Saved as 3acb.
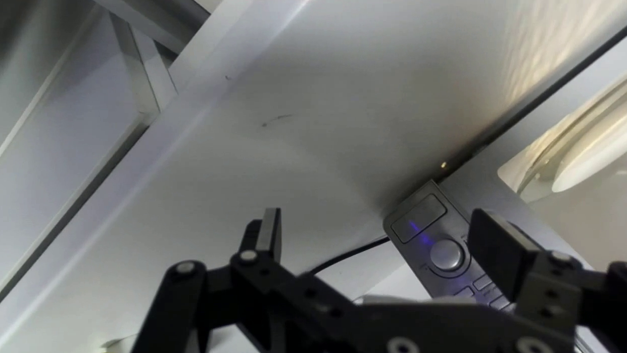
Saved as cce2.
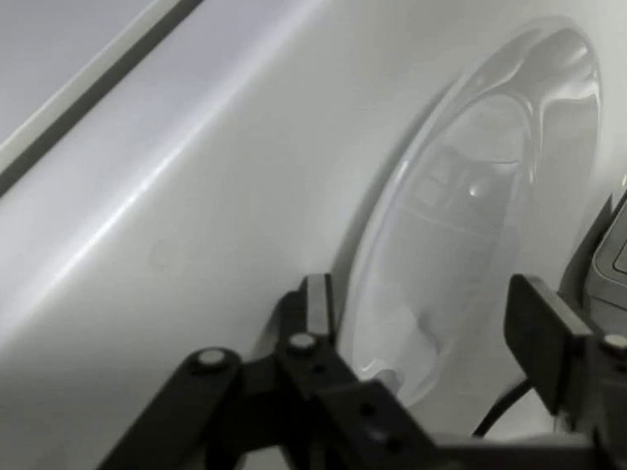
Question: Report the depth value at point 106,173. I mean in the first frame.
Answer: Looks like 0.254 metres.

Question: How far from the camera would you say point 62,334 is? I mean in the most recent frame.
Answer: It's 0.110 metres away.

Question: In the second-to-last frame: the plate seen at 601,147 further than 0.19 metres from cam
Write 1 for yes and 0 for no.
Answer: 1

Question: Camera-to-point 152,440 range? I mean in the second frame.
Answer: Approximately 0.093 metres.

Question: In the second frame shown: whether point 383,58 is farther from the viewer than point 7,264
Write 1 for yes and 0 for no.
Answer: 1

